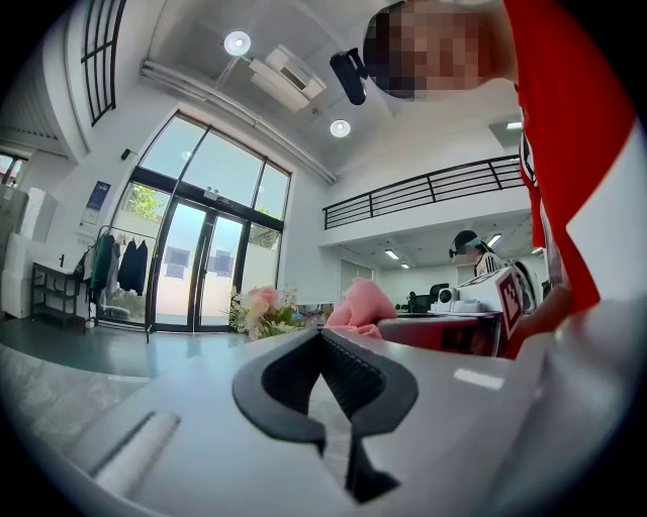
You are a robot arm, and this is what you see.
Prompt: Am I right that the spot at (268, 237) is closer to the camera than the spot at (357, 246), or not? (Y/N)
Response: Y

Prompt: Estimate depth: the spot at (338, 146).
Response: 4.69 meters

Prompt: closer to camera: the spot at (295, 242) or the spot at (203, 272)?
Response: the spot at (203, 272)

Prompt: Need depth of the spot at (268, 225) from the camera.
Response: 3.55 meters

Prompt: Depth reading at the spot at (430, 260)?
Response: 5.12 meters

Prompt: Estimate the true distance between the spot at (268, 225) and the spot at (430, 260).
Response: 5.83 meters

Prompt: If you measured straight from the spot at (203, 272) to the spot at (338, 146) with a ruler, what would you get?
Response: 5.48 meters

